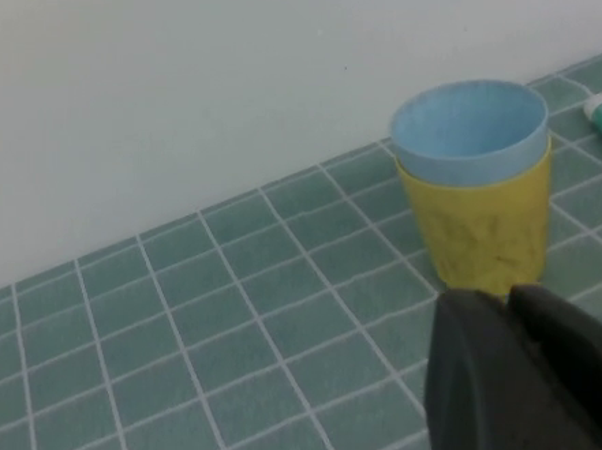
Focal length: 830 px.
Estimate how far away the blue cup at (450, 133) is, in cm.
42.8
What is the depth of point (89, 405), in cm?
49.6
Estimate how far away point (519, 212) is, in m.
0.430
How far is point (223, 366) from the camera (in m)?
0.491
